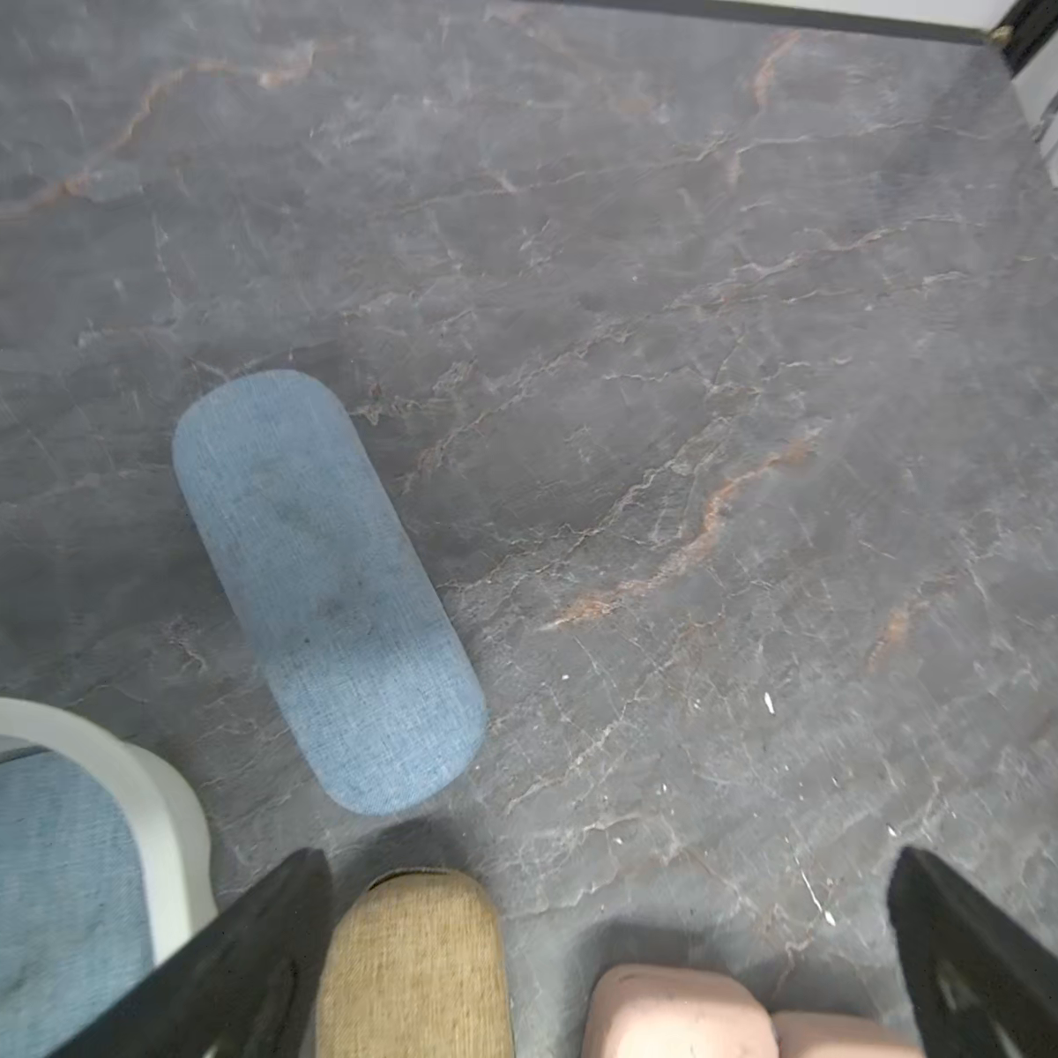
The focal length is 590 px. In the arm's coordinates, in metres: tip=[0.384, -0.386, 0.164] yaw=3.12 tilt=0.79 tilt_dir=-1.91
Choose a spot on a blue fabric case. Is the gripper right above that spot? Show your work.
Blue fabric case: pixel (311, 553)
Spot straight below the gripper: (500, 772)
Offset right in the image ≈ -0.072 m
Offset up in the image ≈ 0.072 m
Image right, in the arm's axes = (cos(yaw), sin(yaw)) = (cos(3.12), sin(3.12)) = (-1.000, 0.022)
Image up, in the arm's axes = (-sin(yaw), cos(yaw)) = (-0.022, -1.000)
Move = offset right * image right + offset up * image up = -0.072 * (-1.000, 0.022) + 0.072 * (-0.022, -1.000) = (0.070, -0.074) m
Goal = tip + move = (0.384, -0.386) + (0.070, -0.074) = (0.454, -0.460) m
Distance to move = sqrt(0.070^2 + (-0.074)^2) = 0.102 m
Lined up (within 0.02 m)? 0.102 >= 0.02, so no
